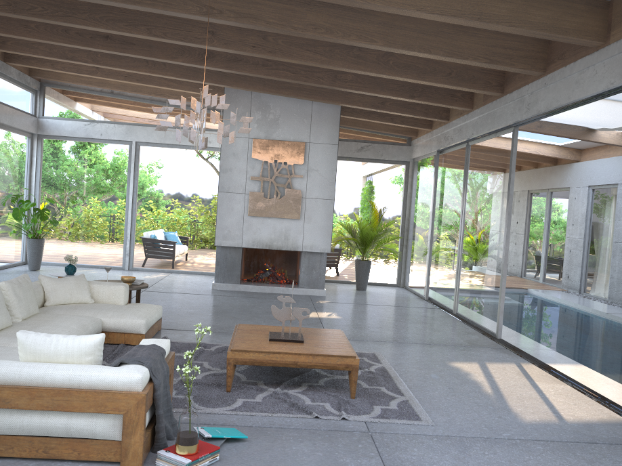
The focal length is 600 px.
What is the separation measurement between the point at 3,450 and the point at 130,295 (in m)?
3.82

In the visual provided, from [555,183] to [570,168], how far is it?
0.77 meters

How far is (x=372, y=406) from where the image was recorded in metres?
4.65

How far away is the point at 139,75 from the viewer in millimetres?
10746

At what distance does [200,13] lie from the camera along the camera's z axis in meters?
6.27

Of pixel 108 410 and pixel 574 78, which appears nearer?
pixel 108 410

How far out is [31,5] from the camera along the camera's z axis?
287 inches

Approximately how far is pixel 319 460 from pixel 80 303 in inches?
152

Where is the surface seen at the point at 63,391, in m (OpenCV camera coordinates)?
(-1.34, 0.86, 3.24)

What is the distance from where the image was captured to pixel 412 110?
10.0m

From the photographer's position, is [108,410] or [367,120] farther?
[367,120]

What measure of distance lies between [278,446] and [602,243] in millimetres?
11539

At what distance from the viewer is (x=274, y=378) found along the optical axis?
519cm

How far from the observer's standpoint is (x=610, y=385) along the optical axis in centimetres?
586

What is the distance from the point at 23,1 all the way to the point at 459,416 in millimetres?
6815

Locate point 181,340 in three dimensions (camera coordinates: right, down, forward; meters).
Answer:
(-1.39, 1.15, 6.44)

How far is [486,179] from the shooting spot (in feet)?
28.1

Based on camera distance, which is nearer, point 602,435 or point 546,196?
point 602,435

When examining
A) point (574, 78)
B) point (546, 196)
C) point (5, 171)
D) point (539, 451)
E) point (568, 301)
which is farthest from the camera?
point (546, 196)

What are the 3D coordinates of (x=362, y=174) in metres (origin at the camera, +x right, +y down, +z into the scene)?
(1.10, -1.24, 12.77)

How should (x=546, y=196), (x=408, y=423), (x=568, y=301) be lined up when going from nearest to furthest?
(x=408, y=423), (x=568, y=301), (x=546, y=196)

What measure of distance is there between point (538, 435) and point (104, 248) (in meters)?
10.2

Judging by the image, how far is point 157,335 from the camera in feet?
21.6
